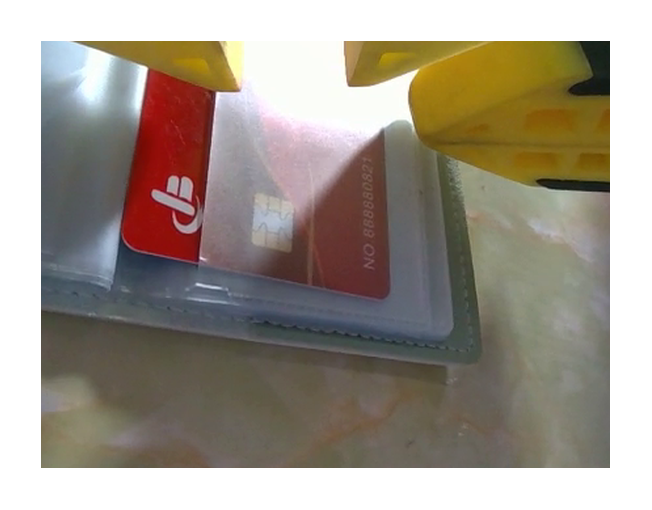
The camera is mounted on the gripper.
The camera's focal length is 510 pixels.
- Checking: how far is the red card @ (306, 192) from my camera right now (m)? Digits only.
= 0.104
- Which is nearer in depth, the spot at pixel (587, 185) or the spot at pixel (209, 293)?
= spot at pixel (209, 293)
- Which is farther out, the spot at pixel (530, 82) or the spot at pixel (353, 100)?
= spot at pixel (353, 100)
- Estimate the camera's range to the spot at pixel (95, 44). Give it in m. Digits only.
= 0.070
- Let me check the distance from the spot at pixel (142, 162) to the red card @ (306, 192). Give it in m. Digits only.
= 0.033
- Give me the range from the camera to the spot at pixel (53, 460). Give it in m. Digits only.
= 0.072
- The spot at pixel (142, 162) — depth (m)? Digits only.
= 0.086
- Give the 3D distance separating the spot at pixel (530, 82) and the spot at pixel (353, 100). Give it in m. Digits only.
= 0.042
